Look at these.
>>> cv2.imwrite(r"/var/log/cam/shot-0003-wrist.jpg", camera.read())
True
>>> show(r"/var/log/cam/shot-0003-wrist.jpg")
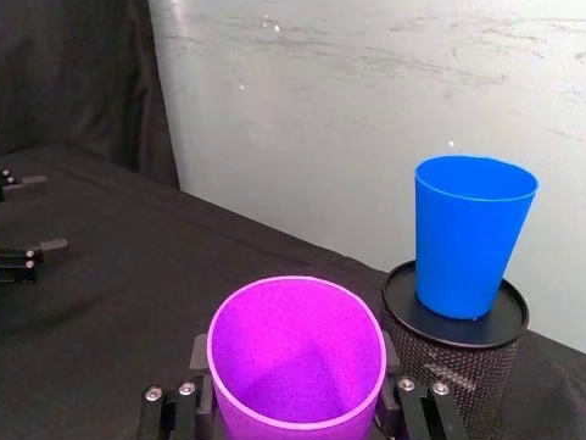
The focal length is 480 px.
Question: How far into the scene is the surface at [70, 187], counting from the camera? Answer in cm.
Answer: roughly 67.2 cm

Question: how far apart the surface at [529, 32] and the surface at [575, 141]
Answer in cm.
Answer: roughly 14.9 cm

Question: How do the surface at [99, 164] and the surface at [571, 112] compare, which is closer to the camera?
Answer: the surface at [571, 112]

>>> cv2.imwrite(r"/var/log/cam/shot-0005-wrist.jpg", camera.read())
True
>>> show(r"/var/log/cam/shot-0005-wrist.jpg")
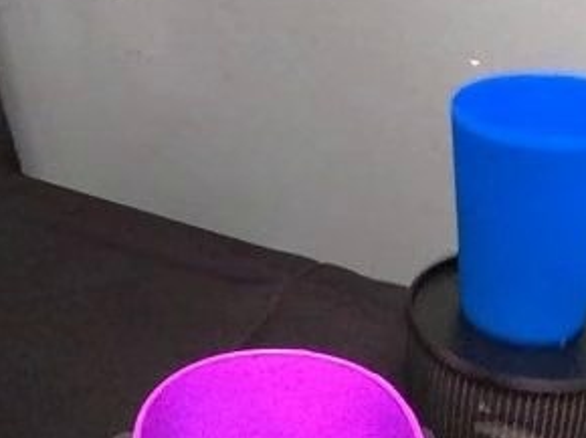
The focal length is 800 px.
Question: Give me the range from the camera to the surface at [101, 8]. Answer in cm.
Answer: roughly 90.6 cm

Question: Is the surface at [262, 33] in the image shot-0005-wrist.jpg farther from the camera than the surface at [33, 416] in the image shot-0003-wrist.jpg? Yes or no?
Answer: yes

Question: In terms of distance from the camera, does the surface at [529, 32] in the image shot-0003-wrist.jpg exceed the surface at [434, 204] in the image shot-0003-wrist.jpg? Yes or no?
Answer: yes

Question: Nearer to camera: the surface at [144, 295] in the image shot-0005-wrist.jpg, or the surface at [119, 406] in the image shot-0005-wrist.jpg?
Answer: the surface at [119, 406] in the image shot-0005-wrist.jpg

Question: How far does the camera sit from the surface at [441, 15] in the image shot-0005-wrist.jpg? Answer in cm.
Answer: roughly 71.7 cm

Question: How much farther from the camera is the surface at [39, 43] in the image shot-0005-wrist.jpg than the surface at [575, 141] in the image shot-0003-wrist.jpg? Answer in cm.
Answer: 36.4 cm

